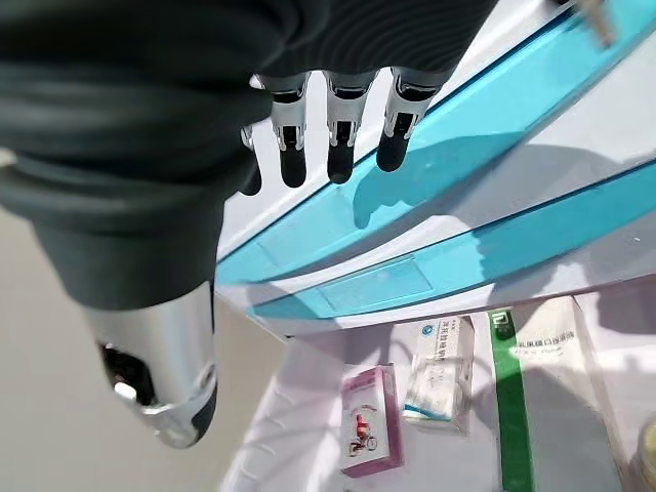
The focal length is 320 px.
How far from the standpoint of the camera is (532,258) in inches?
8.03

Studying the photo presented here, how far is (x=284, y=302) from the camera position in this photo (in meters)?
0.381

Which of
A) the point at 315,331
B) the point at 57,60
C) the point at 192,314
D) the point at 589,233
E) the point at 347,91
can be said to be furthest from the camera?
the point at 315,331

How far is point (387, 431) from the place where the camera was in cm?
36.3

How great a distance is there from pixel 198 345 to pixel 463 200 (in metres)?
0.166

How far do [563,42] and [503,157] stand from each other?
51mm

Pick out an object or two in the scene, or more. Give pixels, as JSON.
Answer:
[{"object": "boxes", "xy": [370, 436]}]

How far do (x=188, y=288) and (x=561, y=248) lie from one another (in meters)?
0.213

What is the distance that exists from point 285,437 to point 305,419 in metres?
0.035

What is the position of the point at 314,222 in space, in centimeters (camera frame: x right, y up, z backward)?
(-0.9, 2.0, -24.8)

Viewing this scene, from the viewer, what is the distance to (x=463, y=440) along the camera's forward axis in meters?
0.303

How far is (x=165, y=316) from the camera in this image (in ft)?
0.215

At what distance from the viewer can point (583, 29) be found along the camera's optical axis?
0.119m

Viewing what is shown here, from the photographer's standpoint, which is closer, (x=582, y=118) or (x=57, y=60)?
(x=57, y=60)

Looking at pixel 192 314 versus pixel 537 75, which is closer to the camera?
pixel 192 314

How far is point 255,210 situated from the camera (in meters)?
0.273

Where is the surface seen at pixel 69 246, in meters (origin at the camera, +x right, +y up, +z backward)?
(-0.043, 0.000, -0.053)

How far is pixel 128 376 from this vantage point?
0.233 feet
